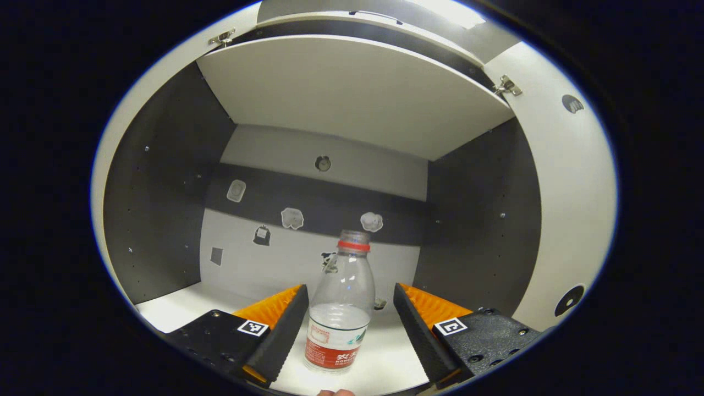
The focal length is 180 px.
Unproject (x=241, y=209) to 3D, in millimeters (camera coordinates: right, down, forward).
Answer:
(-223, 21, 309)

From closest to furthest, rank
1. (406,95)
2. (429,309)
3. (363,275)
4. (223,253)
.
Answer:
(429,309)
(363,275)
(406,95)
(223,253)

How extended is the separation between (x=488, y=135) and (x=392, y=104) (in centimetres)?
17.2

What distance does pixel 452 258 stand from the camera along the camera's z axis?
9.88 inches

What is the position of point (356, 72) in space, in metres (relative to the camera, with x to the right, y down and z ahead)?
(0.008, -0.190, 0.174)

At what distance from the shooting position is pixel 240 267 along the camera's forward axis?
0.968 feet

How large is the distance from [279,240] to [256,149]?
0.728 ft

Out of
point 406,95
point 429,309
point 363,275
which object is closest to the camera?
point 429,309

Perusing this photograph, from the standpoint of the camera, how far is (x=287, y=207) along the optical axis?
0.327 meters

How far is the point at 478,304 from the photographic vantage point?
0.503 ft

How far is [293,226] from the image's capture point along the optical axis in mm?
326

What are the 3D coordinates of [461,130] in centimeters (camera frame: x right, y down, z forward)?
(19.5, -13.9, 24.3)

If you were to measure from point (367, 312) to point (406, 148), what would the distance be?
352mm

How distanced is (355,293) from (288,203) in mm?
247

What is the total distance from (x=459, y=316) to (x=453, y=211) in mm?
249

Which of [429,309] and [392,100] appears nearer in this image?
[429,309]

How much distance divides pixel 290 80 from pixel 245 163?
21.7 cm

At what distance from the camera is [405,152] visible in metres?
0.377

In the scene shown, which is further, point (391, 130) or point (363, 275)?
point (391, 130)

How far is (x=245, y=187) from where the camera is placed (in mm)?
315

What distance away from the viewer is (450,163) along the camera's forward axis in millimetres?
312

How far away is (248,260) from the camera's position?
30.1cm

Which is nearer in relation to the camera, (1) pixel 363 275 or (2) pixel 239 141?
(1) pixel 363 275
